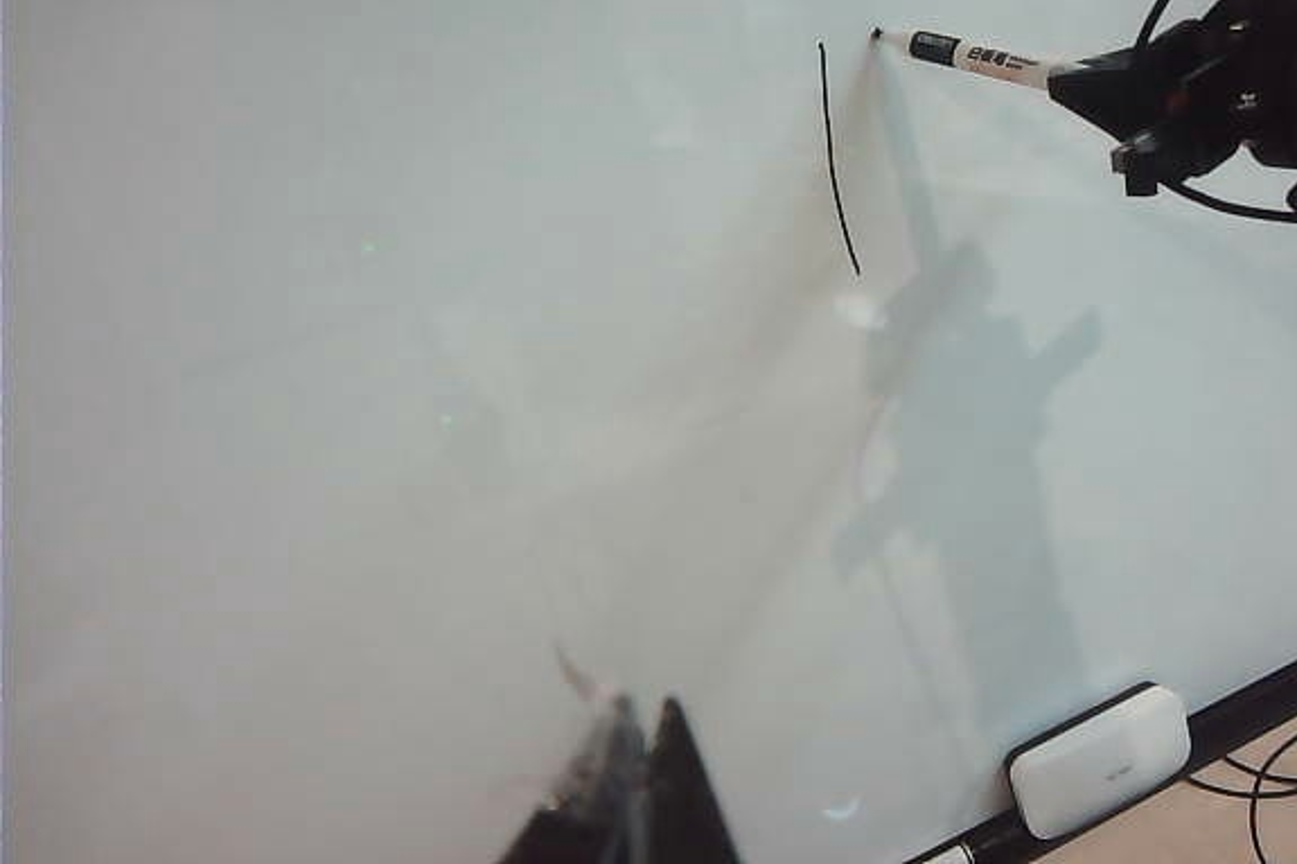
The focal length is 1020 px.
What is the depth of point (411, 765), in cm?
57.1
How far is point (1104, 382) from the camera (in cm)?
65.3
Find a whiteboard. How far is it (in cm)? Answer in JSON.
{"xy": [341, 233], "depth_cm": 50.4}
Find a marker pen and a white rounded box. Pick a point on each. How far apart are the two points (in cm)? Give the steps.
Marker pen: pixel (971, 57), depth ≈ 54.0 cm
White rounded box: pixel (1099, 759), depth ≈ 68.0 cm
Offset in the image plane ≈ 44.3 cm
Depth offset = 68.0 - 54.0 = 14.0 cm
Distance = √(offset in the image plane² + depth offset²) = √(44.3² + 14.0²) = 46.5 cm
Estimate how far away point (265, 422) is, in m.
0.511
